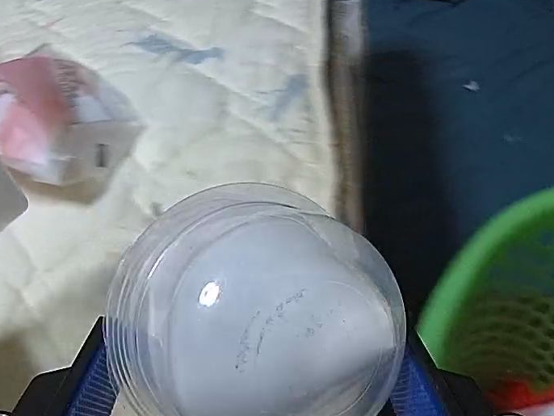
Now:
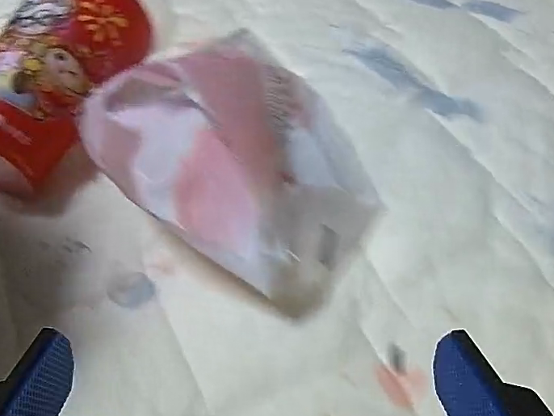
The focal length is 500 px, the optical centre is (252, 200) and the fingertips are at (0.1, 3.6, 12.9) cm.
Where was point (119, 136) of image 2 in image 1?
out of view
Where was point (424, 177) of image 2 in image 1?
[175, 102]
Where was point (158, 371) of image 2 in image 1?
[7, 258]
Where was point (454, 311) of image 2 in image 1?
[194, 172]
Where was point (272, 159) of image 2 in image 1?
[62, 114]
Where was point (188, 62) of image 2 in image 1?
[0, 67]
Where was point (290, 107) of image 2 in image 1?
[76, 83]
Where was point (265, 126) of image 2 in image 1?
[55, 94]
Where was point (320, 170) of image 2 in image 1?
[97, 113]
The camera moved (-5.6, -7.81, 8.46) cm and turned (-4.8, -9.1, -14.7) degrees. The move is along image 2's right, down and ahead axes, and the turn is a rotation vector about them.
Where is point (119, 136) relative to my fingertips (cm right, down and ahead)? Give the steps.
Same point in image 1: out of view, so can't triangulate
Estimated depth: about 18.1 cm
Right of the camera: about -5.0 cm
Down from the camera: about -2.4 cm
Offset = (right, down, depth) - fingertips = (-5.0, -2.4, 18.1) - (0.1, 3.6, 12.9) = (-5.1, -6.0, 5.2) cm
Between the fingers? no
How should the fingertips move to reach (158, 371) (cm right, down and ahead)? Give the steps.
Same point in image 1: (7, 258)
Lens distortion: large, but it has little effect on this depth
With the camera's turn undone = (7, 258) rotated by (4.8, 9.1, 14.7) degrees = (98, 164)
Parallax in y = 164 - 371 = -207 px
Pixels from centre = 164 - 200 = -36 px
Depth = (focal length * move down - pixels from centre * move ahead) / parallax = (500 * (-7.81) - (-36) * 8.46) / (-207) = (-3905 - (-304.56)) / (-207) = -3600.44 / (-207) = 17.4 cm
Right of the camera: about -3.5 cm
Down from the camera: about 6.3 cm
Offset = (right, down, depth) - fingertips = (-3.5, 6.3, 17.4) - (0.1, 3.6, 12.9) = (-3.6, 2.7, 4.5) cm
Between the fingers? no
